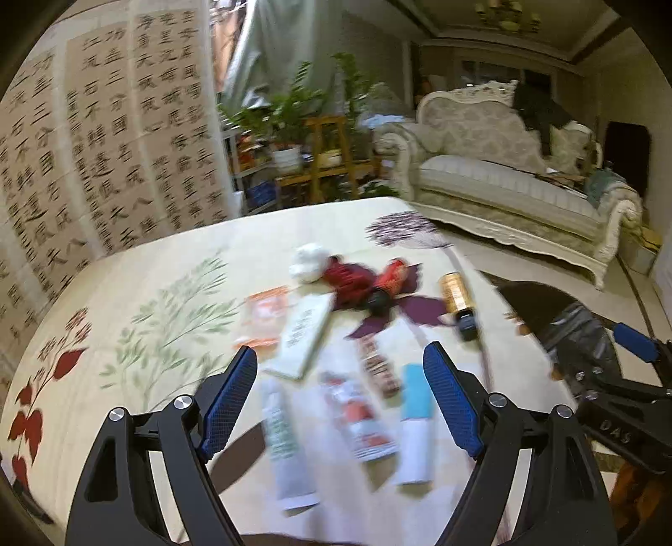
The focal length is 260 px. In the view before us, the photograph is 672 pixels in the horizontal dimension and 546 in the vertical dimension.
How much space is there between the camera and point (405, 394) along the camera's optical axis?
169 mm

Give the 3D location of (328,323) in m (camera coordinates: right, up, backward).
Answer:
(-0.010, -0.038, -0.236)

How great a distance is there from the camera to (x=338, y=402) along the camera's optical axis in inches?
6.12

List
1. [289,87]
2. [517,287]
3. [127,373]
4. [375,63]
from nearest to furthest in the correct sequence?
1. [127,373]
2. [517,287]
3. [289,87]
4. [375,63]

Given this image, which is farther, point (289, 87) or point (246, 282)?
point (289, 87)

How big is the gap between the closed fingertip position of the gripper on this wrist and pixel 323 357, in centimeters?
8.1

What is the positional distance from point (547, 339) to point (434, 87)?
540.9 centimetres

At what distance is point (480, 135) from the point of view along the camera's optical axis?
61.80 inches

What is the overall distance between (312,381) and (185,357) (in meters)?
0.128

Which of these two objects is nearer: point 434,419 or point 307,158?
point 434,419

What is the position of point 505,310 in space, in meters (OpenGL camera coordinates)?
(0.171, -0.028, -0.225)

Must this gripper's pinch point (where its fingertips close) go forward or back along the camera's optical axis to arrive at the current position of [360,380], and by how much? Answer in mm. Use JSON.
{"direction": "forward", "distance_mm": 56}

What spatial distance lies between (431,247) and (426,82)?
5.290 m

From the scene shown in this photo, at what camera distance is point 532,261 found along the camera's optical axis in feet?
4.328

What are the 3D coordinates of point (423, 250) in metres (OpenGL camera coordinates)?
(0.110, 0.041, -0.321)

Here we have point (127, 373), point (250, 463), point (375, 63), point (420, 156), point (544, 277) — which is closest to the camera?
point (250, 463)

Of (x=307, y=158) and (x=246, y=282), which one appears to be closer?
(x=246, y=282)

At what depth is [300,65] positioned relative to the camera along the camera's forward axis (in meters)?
0.989

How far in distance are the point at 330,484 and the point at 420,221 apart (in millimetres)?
369

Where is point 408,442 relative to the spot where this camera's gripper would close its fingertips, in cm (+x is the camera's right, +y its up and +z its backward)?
(4.5, -6.9, -0.9)

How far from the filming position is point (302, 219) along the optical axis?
42.9 cm

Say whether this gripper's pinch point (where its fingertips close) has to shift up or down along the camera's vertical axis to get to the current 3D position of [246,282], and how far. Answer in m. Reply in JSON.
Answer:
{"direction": "up", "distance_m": 0.035}

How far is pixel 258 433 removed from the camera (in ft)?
0.504

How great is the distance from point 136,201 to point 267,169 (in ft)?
2.806

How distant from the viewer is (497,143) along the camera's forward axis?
1.518 meters

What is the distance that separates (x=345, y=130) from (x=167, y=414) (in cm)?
137.8

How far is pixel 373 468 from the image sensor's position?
0.131 m
